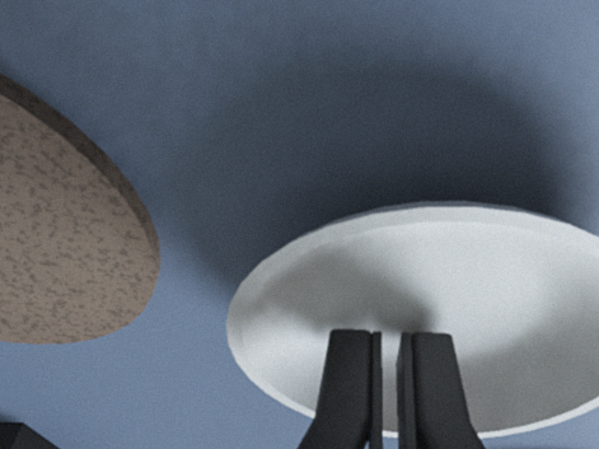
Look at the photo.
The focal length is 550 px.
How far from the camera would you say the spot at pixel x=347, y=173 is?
10 centimeters
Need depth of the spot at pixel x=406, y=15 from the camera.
8 centimeters
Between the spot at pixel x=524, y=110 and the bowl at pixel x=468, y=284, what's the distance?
4 centimeters
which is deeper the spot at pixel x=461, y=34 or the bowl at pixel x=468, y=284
The bowl at pixel x=468, y=284
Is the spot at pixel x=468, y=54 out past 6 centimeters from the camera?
Yes
